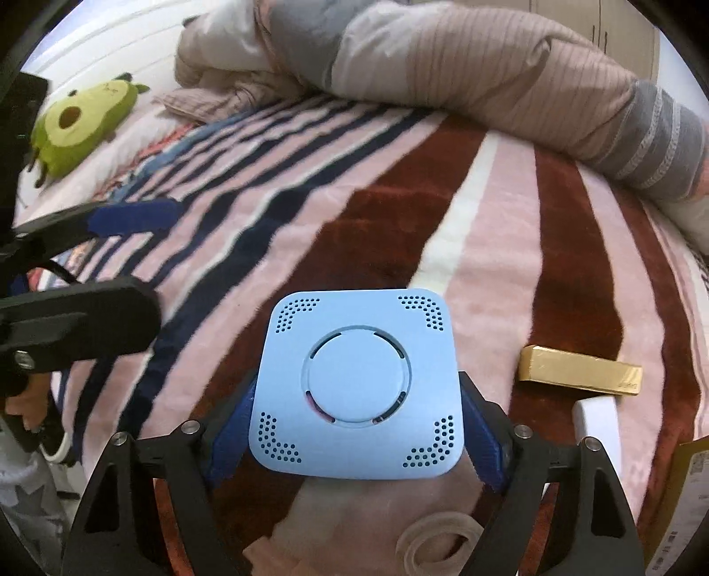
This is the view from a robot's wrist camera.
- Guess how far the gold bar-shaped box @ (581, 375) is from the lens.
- About 4.0 inches.
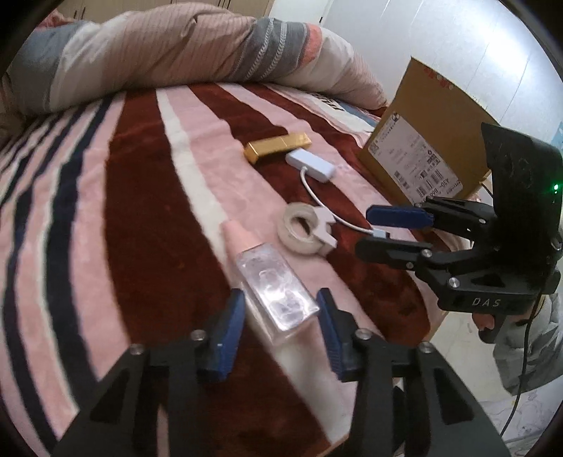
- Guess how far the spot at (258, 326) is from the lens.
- About 4.7 inches.
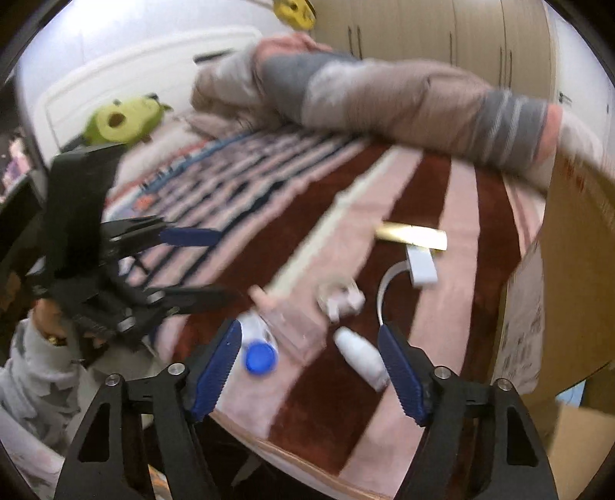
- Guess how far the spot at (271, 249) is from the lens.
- About 11.7 inches.
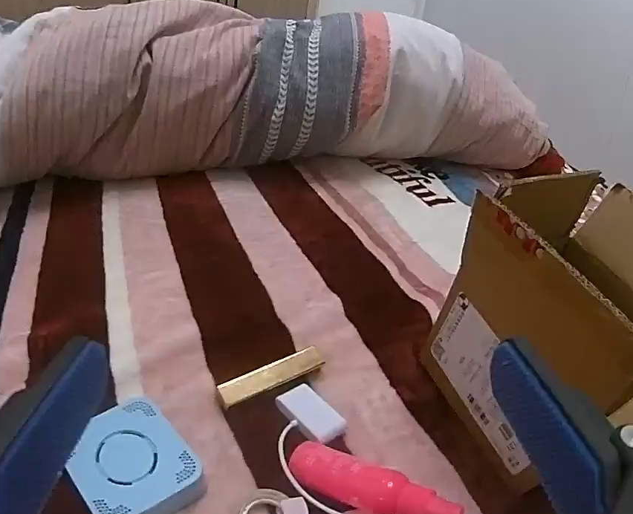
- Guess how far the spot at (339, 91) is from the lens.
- About 22.6 inches.
